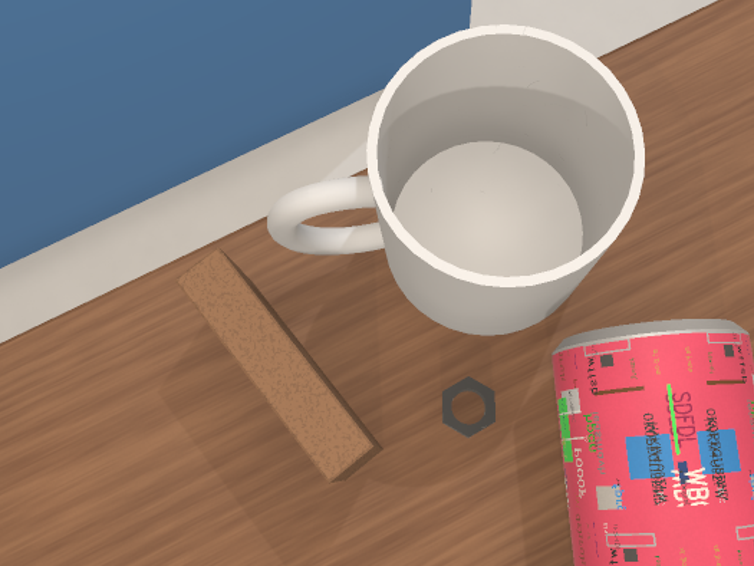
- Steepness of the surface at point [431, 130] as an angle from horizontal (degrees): 90
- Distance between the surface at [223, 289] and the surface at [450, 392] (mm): 92
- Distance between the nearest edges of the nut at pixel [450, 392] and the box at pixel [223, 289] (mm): 24
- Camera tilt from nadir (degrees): 12
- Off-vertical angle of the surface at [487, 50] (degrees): 0
